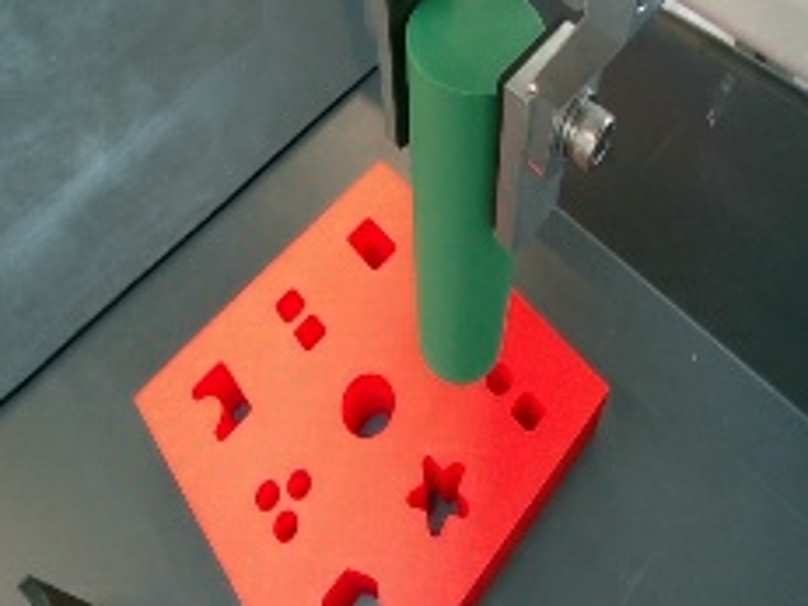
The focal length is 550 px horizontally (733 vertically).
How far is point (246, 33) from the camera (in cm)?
51.8
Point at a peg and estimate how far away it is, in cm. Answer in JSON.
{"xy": [466, 180], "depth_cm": 13.1}
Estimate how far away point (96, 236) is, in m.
0.459
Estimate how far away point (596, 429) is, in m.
0.389
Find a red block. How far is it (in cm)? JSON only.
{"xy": [250, 355], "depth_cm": 38.0}
